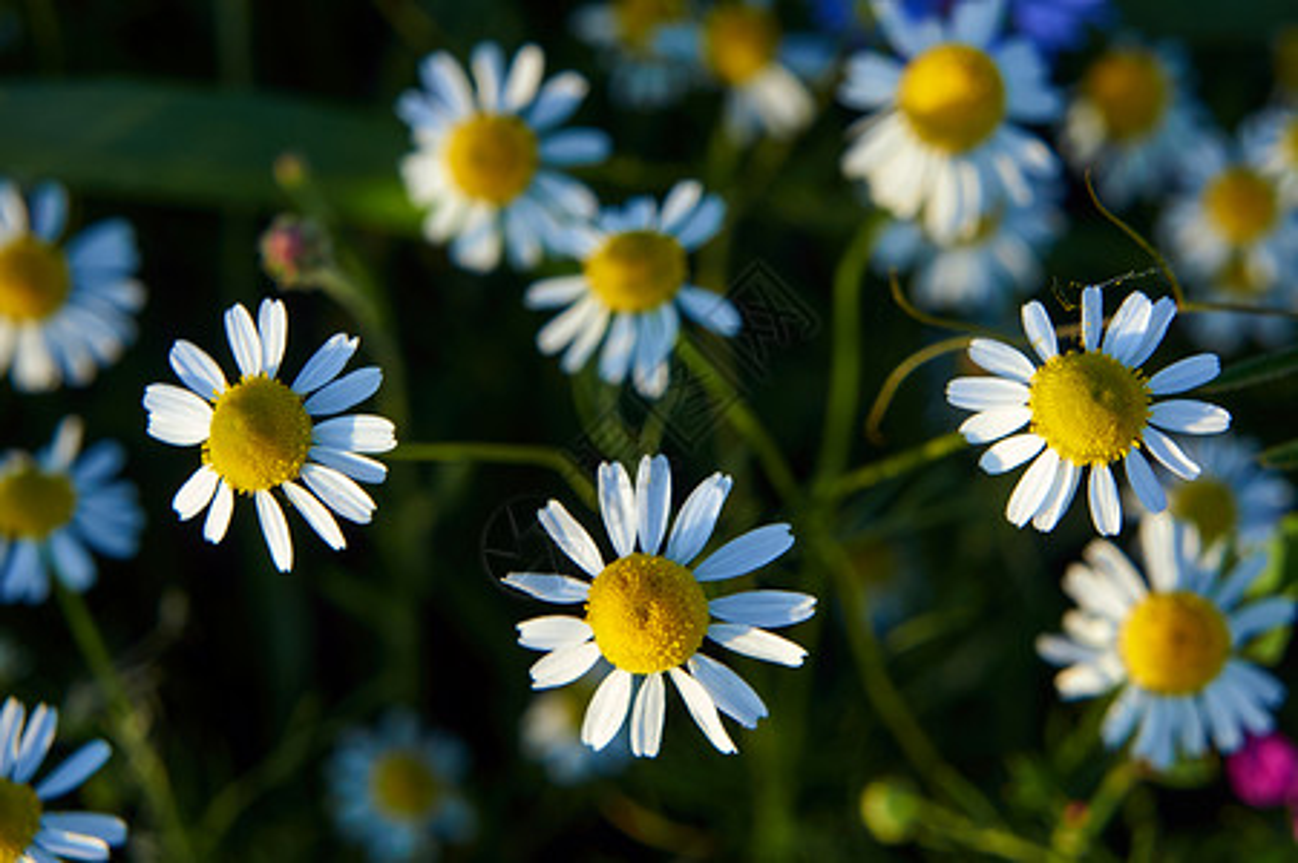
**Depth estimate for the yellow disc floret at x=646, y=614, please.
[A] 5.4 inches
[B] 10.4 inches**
[A]

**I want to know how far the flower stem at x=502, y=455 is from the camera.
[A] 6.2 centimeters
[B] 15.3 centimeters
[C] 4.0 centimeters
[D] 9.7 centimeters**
[B]

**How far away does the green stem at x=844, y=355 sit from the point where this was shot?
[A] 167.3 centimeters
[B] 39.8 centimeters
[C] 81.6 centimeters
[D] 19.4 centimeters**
[D]

